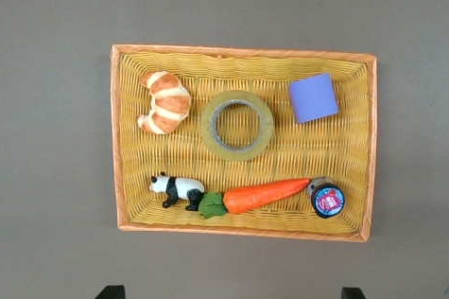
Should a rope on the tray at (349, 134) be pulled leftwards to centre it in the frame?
yes

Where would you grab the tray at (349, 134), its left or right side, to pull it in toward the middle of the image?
left

